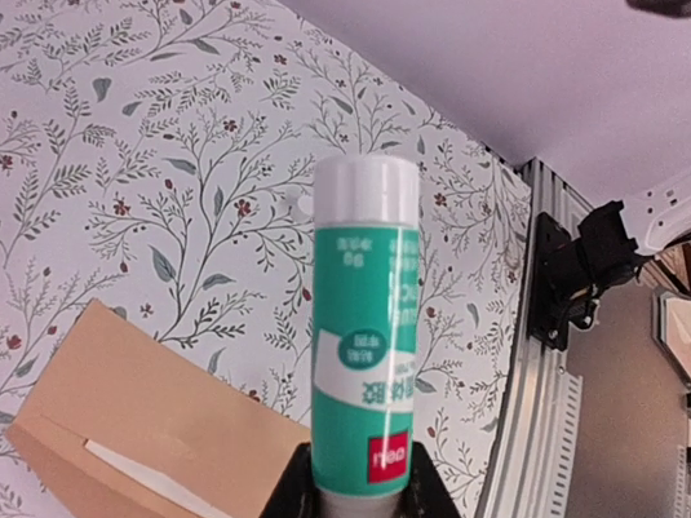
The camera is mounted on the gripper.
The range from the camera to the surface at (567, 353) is 50.6 cm.
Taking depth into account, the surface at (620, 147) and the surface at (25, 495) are 82.0 cm apart.
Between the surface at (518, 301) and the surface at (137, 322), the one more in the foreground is the surface at (137, 322).
